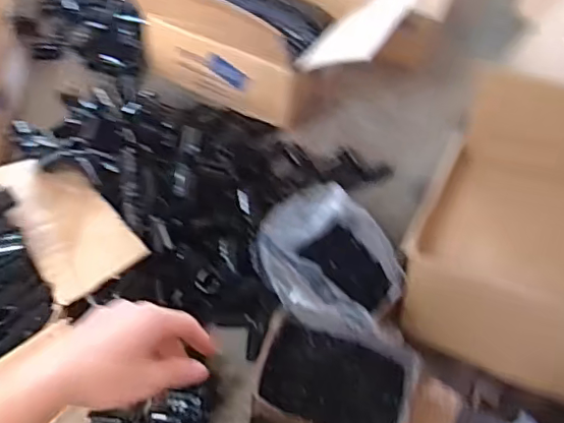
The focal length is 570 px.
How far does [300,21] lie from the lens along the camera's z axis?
118.5cm

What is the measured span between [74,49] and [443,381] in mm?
965

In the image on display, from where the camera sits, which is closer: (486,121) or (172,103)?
(486,121)

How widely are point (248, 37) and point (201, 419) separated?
2.107ft

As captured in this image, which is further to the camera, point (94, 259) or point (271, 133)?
point (271, 133)

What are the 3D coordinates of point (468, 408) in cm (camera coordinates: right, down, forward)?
(27.9, 29.4, 85.5)

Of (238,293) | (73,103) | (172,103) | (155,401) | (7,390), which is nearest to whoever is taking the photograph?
(7,390)

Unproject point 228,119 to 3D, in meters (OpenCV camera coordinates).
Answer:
(-0.103, -0.177, 1.099)

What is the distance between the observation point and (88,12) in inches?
50.37

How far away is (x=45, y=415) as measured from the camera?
1.194ft

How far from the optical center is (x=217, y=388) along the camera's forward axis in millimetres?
839

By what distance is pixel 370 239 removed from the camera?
917 millimetres

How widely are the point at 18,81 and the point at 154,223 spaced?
1.504ft

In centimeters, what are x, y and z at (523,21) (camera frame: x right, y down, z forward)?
(49.3, -38.7, 116.7)

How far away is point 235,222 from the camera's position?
2.935ft

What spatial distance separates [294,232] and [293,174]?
224 millimetres

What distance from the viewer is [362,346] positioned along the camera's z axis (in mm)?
811

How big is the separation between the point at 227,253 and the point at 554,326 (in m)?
0.482

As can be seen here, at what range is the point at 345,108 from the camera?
1241 millimetres

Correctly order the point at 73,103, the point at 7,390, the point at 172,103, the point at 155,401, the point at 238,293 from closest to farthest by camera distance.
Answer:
the point at 7,390, the point at 155,401, the point at 238,293, the point at 73,103, the point at 172,103

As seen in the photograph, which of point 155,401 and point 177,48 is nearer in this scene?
point 155,401

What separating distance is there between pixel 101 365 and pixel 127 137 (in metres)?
0.638

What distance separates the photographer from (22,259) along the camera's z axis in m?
0.781
